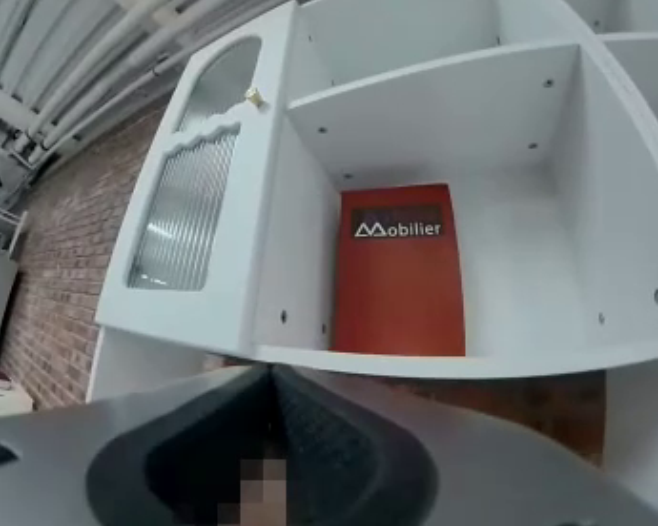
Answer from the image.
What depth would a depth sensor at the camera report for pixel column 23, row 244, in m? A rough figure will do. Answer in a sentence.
The camera sees pixel column 23, row 244 at a depth of 1.70 meters.

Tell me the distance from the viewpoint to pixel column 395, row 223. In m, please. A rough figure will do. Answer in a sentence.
Pixel column 395, row 223 sits 0.44 meters from the camera.

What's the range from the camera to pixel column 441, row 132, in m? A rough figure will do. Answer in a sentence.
The distance from the camera to pixel column 441, row 132 is 0.40 meters.

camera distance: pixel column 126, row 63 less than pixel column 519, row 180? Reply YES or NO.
NO

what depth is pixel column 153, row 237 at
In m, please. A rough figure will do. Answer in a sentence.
The photo places pixel column 153, row 237 at a depth of 0.37 meters.

